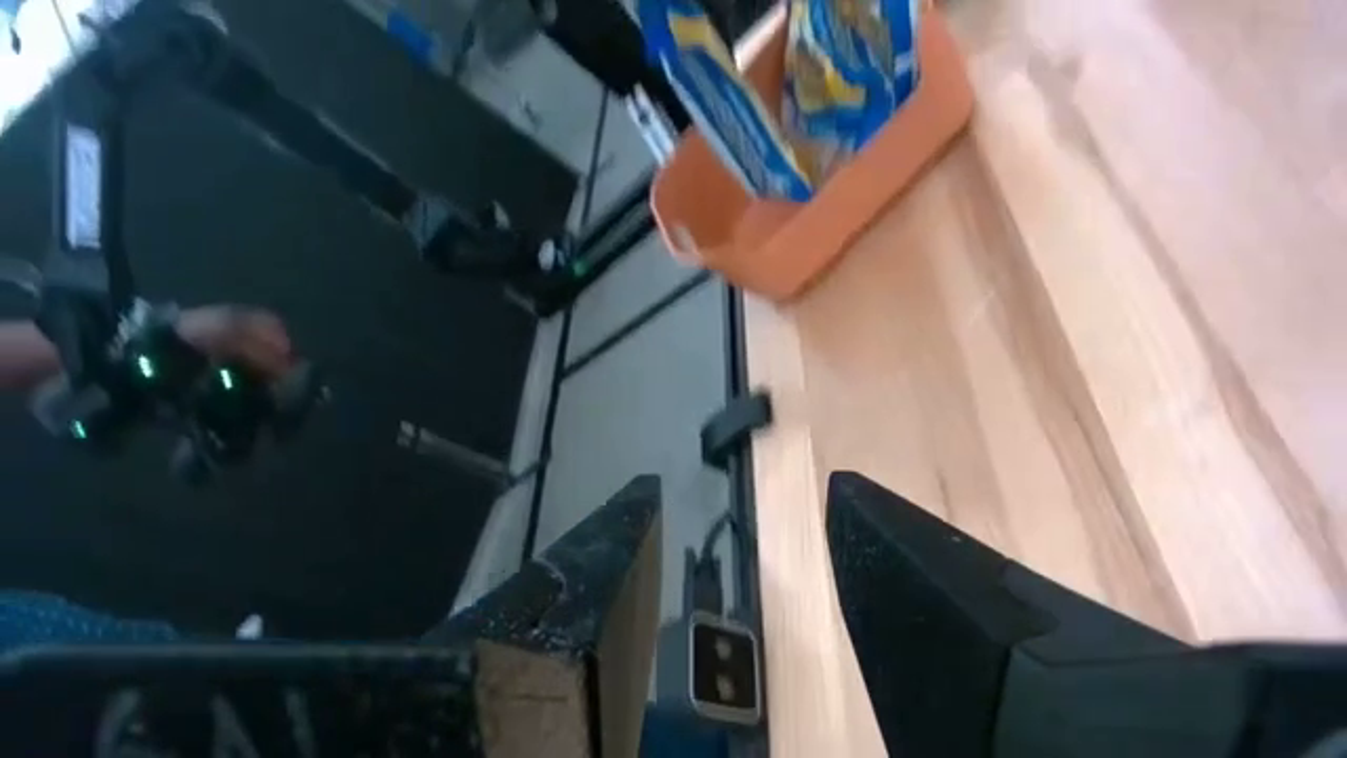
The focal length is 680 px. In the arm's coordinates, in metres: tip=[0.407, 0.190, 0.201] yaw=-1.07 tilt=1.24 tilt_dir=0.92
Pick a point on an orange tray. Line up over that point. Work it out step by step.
Orange tray: at (845, 201)
Where the gripper would land: (1205, 713)
Gap right in the picture ≈ -0.052 m
Gap up in the picture ≈ 0.280 m
Picture right, in the arm's axes = (cos(yaw), sin(yaw)) = (cos(-1.07), sin(-1.07)) = (0.480, -0.877)
Picture up, in the arm's axes = (-sin(yaw), cos(yaw)) = (0.877, 0.480)
Move = gap right · picture right + gap up · picture up = -0.052 · (0.480, -0.877) + 0.280 · (0.877, 0.480) = (0.221, 0.180) m
Goal = tip + move = (0.407, 0.190) + (0.221, 0.180) = (0.628, 0.370) m
Distance to move = √(0.221² + 0.180²) = 0.285 m
Lined up before the move (within 0.02 m)? 0.285 ≥ 0.02, so no
